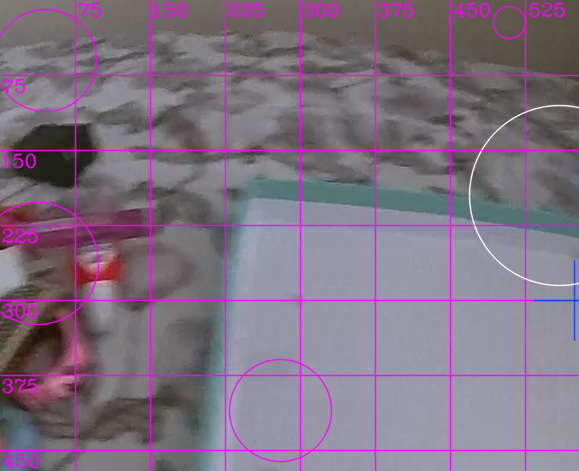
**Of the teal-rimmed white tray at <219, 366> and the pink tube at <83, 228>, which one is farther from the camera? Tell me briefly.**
The pink tube lies farther out.

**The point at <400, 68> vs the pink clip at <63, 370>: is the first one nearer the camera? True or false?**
False

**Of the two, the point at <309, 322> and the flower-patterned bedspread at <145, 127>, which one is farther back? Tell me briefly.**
The flower-patterned bedspread at <145, 127> is deeper.

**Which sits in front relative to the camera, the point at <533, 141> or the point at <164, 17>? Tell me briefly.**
The point at <533, 141> is closest.

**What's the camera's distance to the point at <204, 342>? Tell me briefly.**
I'd estimate 9.9 in.

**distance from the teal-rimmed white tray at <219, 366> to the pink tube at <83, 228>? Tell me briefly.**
I get 4.6 in.

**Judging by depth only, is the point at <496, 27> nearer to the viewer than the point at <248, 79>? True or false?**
False

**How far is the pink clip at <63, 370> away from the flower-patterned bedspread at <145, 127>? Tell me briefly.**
I'd say 8.5 in.

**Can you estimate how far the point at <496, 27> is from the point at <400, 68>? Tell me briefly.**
The distance is about 6.5 in.

